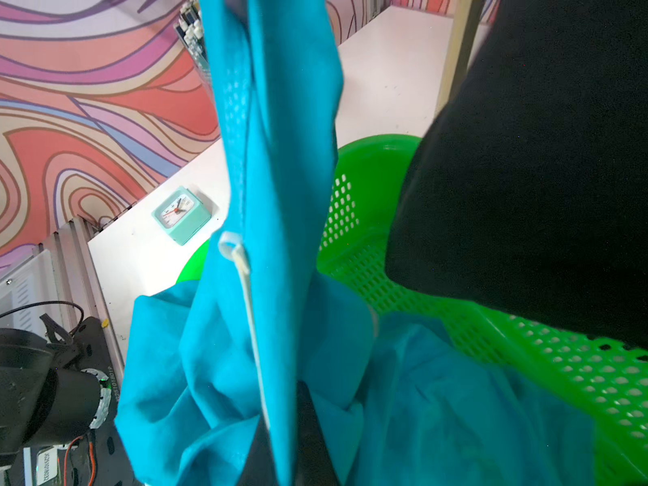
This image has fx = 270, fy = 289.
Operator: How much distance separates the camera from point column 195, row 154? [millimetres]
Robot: ~520 mm.
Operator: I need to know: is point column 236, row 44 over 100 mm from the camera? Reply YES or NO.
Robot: NO.
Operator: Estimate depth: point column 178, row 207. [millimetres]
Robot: ~362 mm.
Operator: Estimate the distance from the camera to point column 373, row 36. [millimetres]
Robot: ~530 mm.
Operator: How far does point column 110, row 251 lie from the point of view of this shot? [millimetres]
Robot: ~381 mm.
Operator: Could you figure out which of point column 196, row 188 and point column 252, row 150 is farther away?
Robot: Point column 196, row 188.
